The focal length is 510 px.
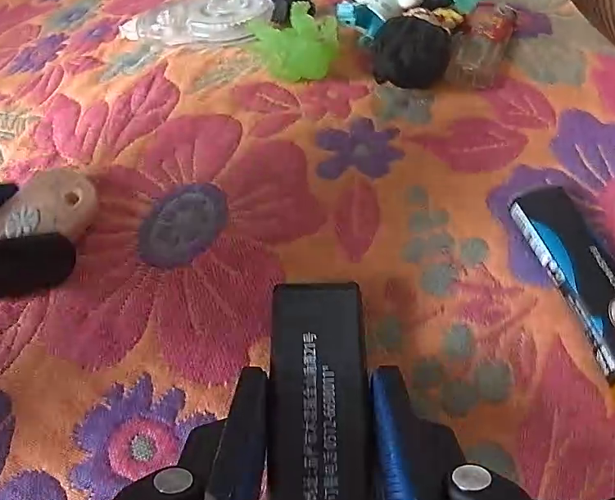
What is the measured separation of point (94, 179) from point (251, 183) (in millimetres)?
64

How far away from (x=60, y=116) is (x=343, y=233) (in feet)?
0.492

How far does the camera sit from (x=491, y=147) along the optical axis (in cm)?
17.8

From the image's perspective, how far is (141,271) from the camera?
155 millimetres

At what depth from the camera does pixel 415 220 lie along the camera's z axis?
15.9 cm

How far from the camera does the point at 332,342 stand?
122 millimetres

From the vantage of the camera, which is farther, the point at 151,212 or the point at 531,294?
the point at 151,212

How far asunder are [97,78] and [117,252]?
0.392 ft

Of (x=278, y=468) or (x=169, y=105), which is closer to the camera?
(x=278, y=468)

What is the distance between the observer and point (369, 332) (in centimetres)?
13.7

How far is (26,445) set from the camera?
119mm

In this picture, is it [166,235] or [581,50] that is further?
[581,50]

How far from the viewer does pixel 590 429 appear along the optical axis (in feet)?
0.366

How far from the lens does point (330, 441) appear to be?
4.18 inches

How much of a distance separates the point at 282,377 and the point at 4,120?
0.205 m

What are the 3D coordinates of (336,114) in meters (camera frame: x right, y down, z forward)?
(0.012, -0.054, 0.196)

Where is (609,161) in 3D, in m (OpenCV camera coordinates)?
(0.118, -0.035, 0.170)
